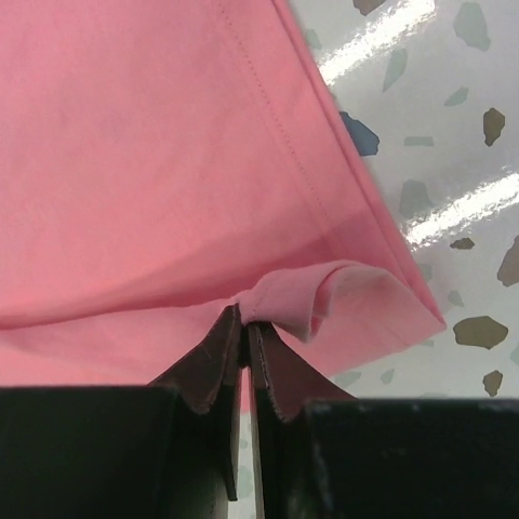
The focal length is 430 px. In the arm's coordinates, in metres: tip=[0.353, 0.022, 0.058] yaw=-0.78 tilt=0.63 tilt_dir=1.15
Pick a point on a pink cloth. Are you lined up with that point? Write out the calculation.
Pink cloth: pixel (121, 168)
Going straight down, the gripper lands at: (272, 275)
Error right in the picture ≈ -0.070 m
Error up in the picture ≈ 0.047 m
Picture right, in the arm's axes = (cos(yaw), sin(yaw)) = (cos(-0.78), sin(-0.78)) = (0.711, -0.703)
Picture up, in the arm's axes = (-sin(yaw), cos(yaw)) = (0.703, 0.711)
Move = error right × picture right + error up × picture up = -0.070 × (0.711, -0.703) + 0.047 × (0.703, 0.711) = (-0.017, 0.083) m
New position = tip + move = (0.353, 0.022) + (-0.017, 0.083) = (0.336, 0.105) m
Length of the move = √((-0.017)² + 0.083²) = 0.085 m
Lined up (within 0.02 m)? 0.085 ≥ 0.02, so no
